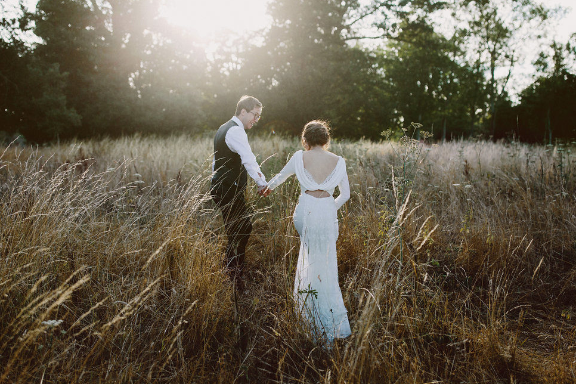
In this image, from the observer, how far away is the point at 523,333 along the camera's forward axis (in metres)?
2.93

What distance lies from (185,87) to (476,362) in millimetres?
21325

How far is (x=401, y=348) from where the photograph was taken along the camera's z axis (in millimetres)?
2288

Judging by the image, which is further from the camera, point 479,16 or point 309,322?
point 479,16

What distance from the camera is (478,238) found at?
4.10 metres

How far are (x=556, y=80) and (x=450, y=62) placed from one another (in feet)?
29.2

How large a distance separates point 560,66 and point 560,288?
14.3 metres

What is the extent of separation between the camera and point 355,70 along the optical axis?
20378mm

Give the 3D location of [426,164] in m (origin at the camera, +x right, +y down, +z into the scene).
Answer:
(2.67, -0.52, 6.76)

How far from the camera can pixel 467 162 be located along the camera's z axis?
6646 mm

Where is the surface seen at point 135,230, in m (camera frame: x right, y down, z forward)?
(-1.77, 0.45, 4.04)

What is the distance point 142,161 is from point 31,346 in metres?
5.82

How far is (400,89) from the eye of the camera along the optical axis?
2300 centimetres

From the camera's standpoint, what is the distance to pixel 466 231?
4.18 metres

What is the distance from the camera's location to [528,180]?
562 centimetres

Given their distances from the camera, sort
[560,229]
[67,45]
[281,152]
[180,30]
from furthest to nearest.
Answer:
[180,30] > [67,45] > [281,152] > [560,229]

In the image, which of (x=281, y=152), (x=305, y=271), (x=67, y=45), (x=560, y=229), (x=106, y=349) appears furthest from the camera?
(x=67, y=45)

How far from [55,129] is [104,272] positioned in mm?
15719

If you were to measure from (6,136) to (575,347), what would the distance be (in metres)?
19.3

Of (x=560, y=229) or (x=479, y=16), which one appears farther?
(x=479, y=16)

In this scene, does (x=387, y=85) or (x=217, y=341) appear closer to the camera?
(x=217, y=341)

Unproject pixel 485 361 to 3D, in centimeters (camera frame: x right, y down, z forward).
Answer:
(133, 114, 236)

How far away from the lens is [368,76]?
21586 millimetres
